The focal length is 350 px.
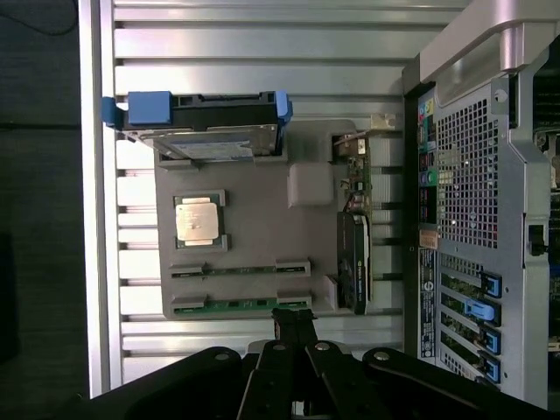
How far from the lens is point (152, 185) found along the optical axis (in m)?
0.38

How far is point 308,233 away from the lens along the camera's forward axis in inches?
14.68

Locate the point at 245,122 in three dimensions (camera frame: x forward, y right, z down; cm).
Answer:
(22.1, -2.2, -5.9)

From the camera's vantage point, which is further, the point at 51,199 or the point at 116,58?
the point at 51,199

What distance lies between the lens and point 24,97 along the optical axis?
1.20m

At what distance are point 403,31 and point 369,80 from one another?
6.7 cm

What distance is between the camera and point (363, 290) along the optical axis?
0.998ft

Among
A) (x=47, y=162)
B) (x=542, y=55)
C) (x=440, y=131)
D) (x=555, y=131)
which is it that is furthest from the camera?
(x=47, y=162)

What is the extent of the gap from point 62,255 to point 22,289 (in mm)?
189

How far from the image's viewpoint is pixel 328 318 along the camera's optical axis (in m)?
0.39

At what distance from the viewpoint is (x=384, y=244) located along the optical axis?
0.39 m

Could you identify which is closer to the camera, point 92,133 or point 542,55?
point 542,55

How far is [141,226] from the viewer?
0.38m

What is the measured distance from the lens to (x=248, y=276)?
37.2cm

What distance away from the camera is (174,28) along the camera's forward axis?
37.3cm

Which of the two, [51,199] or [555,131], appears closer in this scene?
[555,131]

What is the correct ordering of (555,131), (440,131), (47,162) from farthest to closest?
(47,162) > (555,131) > (440,131)

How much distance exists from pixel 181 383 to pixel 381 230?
13.03 inches

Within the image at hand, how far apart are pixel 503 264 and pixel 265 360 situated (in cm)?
21.1

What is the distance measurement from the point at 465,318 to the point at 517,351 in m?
0.08

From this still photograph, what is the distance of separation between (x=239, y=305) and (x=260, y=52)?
274mm

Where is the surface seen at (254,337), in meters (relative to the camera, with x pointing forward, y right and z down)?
(0.384, -0.028, 0.138)

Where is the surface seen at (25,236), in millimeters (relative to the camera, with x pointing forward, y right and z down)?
(1211, -901, 81)
